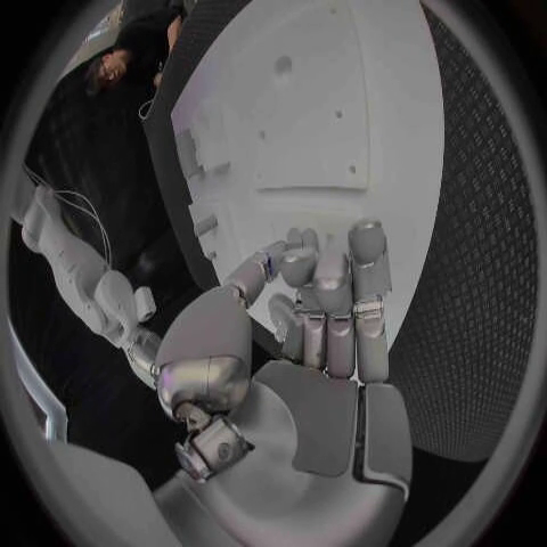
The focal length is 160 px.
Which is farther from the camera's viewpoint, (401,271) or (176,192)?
(176,192)

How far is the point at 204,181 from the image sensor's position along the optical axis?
21.6 cm

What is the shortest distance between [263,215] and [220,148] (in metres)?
0.08

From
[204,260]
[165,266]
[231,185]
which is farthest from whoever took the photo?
[165,266]

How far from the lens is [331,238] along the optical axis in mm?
119

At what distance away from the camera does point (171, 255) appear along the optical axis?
1.04 meters

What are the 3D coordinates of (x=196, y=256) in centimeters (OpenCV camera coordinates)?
(-25.1, -4.2, 44.5)

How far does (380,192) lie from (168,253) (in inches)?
51.64

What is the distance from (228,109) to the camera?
12.5 centimetres

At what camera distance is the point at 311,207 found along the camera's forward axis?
0.413 ft

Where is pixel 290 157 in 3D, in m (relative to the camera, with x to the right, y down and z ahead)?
(0.011, -0.074, 0.110)

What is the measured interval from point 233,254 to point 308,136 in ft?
0.59

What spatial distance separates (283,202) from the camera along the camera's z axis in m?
0.14

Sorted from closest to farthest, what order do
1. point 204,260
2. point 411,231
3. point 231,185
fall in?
1. point 411,231
2. point 231,185
3. point 204,260

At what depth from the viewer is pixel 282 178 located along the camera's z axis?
0.12 m

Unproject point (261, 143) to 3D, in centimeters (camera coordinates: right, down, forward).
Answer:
(-1.3, -9.4, 11.9)

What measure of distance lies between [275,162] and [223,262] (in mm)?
188

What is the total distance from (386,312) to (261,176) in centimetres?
15.7

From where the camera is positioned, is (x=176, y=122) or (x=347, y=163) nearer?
(x=347, y=163)

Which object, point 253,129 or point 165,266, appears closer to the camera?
point 253,129

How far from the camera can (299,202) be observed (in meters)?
0.13

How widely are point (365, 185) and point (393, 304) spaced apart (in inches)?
3.36

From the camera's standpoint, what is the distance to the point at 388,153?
0.233 ft
